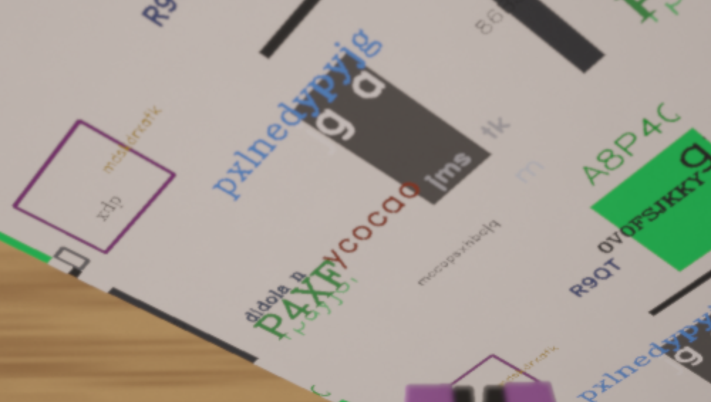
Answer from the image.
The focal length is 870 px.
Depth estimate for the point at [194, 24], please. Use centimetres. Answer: 15.2 cm.
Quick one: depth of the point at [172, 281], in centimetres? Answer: 19.4 cm.
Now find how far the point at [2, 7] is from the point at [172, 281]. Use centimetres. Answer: 7.0 cm.
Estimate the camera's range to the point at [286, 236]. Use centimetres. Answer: 18.5 cm.
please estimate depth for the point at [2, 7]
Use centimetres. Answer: 15.0 cm.
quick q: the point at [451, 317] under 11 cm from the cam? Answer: No.
